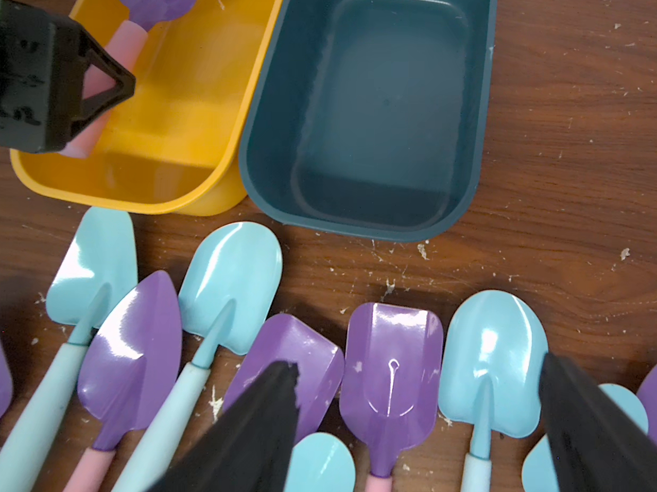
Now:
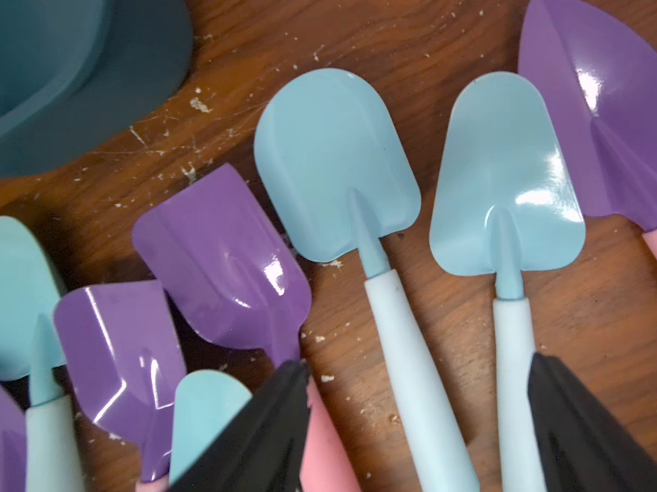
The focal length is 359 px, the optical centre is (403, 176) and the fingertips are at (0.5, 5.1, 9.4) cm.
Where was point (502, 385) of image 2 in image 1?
out of view
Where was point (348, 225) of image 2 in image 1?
[473, 403]
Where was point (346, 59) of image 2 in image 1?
[527, 294]
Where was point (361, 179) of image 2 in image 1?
[502, 381]
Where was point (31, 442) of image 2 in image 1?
[176, 391]
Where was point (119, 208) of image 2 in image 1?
[331, 272]
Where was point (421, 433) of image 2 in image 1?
out of view
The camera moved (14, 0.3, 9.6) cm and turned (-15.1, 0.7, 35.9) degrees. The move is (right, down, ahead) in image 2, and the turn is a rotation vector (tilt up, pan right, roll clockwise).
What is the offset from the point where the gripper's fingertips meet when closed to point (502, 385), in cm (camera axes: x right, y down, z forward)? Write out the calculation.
Match in image 1: out of view, so can't triangulate
Estimated depth ≈ 16.9 cm
Right of the camera ≈ 4.6 cm
Down from the camera ≈ 9.2 cm
From the fingertips = (right, down, depth) − fingertips = (4.6, 9.2, 16.9) − (0.5, 5.1, 9.4) = (4.1, 4.1, 7.5) cm
Would the fingertips close on that exact spot? no
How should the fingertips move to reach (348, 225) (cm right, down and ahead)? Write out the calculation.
Match in image 1: (473, 403)
Lens distortion: small
Corrected for the turn = (473, 403) rotated by (15.1, -0.7, -35.9) degrees = (543, 221)
Disparity in x = 543 − 348 = 195 px
Pixels from centre = 543 − 403 = 140 px
Depth = (focal length × move right − pixels from centre × move ahead) / disparity = (359 × 14 − 140 × 9.6) / 195 = (5026 − 1344) / 195 = 3682 / 195 = 18.9 cm
Right of the camera ≈ -2.9 cm
Down from the camera ≈ 2.4 cm
From the fingertips = (right, down, depth) − fingertips = (-2.9, 2.4, 18.9) − (0.5, 5.1, 9.4) = (-3.4, -2.7, 9.5) cm
Would the fingertips close on that exact spot? no
